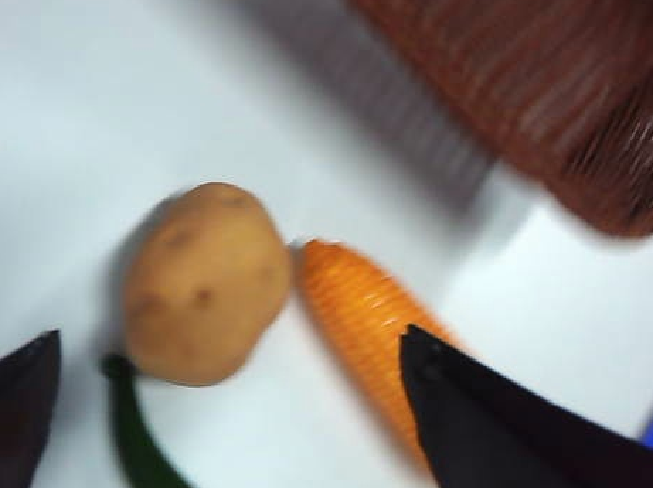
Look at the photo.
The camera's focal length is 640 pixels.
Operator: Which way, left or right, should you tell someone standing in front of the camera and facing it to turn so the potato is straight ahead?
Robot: right
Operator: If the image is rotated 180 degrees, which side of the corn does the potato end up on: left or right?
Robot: right
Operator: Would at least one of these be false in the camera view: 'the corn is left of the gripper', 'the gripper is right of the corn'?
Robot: yes
